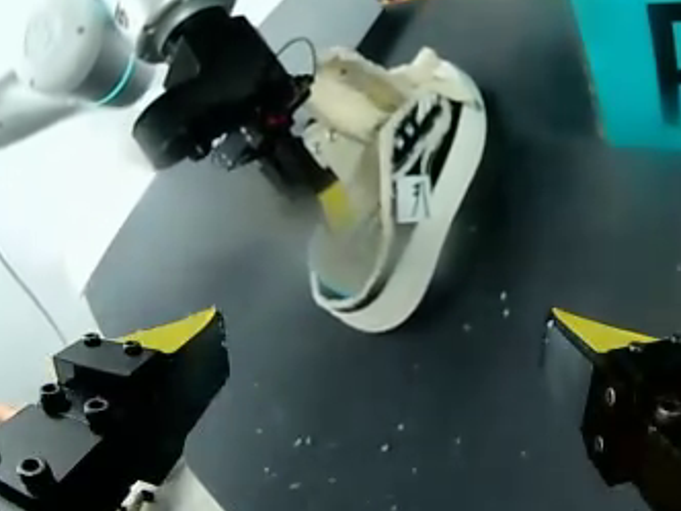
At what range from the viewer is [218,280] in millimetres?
492

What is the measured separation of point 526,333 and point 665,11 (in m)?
0.213

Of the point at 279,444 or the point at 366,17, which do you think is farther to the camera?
the point at 366,17

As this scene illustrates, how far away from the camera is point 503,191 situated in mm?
323

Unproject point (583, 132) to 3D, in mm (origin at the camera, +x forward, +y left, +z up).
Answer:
(298, -194, 93)

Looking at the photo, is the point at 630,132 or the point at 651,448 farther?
the point at 630,132

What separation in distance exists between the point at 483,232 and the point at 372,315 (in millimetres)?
103

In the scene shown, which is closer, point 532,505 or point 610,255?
point 532,505

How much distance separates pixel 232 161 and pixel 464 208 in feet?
0.615

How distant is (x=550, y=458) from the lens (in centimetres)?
21.2

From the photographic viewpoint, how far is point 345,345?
0.343m

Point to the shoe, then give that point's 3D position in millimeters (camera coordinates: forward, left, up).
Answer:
(396, 195), at (291, -38, 40)

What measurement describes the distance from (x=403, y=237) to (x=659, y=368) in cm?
23.9

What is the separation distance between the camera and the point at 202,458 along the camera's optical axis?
14.52 inches

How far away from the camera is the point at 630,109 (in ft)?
0.769

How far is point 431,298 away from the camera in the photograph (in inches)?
12.48

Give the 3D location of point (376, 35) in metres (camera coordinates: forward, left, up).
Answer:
(0.580, -0.049, 0.321)

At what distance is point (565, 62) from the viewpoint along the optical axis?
343 mm
